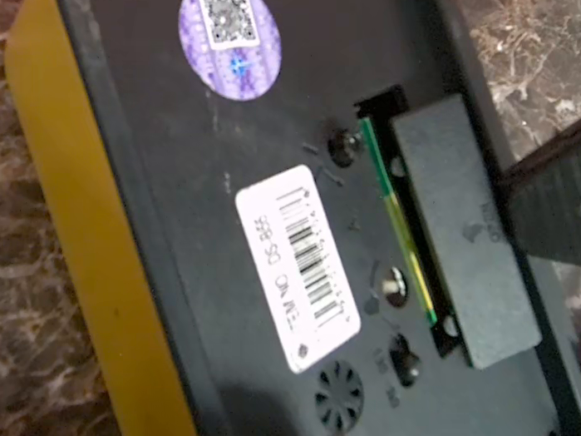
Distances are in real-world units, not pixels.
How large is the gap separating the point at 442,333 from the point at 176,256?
65 millimetres

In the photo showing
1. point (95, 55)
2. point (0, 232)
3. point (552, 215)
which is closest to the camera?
point (95, 55)

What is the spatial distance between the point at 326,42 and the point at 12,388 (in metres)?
0.091

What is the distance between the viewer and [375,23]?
13.1 centimetres

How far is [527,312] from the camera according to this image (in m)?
0.138

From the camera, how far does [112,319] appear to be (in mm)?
99

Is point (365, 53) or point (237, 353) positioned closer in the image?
point (237, 353)

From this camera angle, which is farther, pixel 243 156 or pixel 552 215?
pixel 552 215

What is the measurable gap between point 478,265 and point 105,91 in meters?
0.089

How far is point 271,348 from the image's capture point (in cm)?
10.2

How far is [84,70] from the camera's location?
82 millimetres

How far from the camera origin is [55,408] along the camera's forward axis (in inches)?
4.37

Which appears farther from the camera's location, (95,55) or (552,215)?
(552,215)

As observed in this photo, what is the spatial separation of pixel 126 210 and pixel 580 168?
0.091 metres

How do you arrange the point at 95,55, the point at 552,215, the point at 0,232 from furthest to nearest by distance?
the point at 552,215 → the point at 0,232 → the point at 95,55

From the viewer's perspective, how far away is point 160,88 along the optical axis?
3.70 inches

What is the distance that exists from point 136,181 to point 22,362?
49 millimetres

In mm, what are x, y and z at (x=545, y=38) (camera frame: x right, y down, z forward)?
(110, -75, 256)

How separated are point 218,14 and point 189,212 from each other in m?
0.037

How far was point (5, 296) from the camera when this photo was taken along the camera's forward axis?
107mm

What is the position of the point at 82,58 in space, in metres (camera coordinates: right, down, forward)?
(-0.033, -0.023, 0.082)

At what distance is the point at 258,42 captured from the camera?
0.356 feet

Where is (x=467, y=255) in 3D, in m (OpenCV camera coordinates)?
(0.037, 0.007, 0.130)
